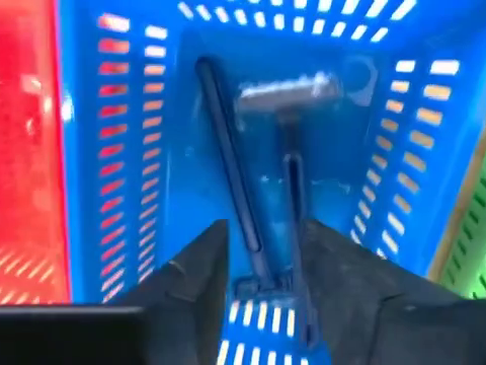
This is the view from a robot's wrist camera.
Prompt: Gripper needs to face the blue basket at <414, 54>. What's the shift across and up/down? Use a full sentence.
Response: The alignment correction needed for the blue basket at <414, 54> in the end effector's frame is 4.6 centimetres right and 5.8 centimetres up.

Prompt: Teleop check — nudging the hand 0.9 centimetres forward, would it still be short of the blue basket at <414, 54>?
Response: Yes.

